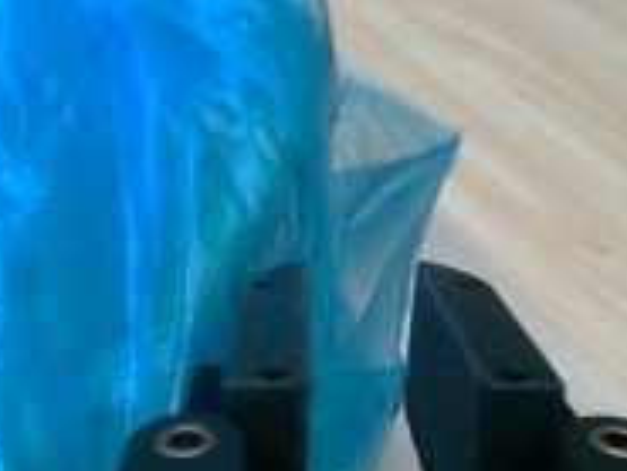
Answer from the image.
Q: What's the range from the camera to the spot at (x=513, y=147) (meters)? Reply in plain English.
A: Along the camera's viewing axis, the spot at (x=513, y=147) is 0.380 m out.
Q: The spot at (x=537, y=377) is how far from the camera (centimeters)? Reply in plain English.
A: From where the picture was taken, the spot at (x=537, y=377) is about 7.5 cm away.
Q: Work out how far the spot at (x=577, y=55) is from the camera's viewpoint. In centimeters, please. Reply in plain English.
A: The distance between the lens and the spot at (x=577, y=55) is 41.9 cm.
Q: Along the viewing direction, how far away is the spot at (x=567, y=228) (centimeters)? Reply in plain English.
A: The distance between the lens and the spot at (x=567, y=228) is 35.1 cm.
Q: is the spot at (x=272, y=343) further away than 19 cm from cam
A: No
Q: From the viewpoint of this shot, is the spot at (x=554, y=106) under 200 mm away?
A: No
